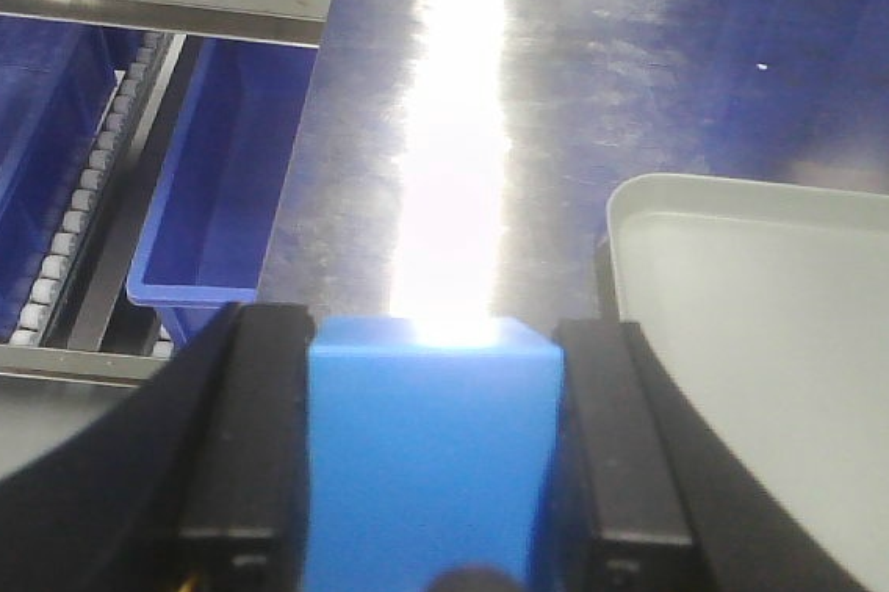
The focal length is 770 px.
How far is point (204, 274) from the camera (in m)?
1.034
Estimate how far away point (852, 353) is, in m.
0.314
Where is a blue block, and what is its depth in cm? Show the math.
Pixel: (434, 428)
Endpoints: (430, 578), (436, 327)
Apparent span = √((436 - 430)² + (578 - 327)²) = 251 px
Actual span ≈ 3.2 cm
Depth = focal length · actual span / apparent span = 770 · 3.2 / 251 = 9.8 cm
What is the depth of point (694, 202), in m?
0.360
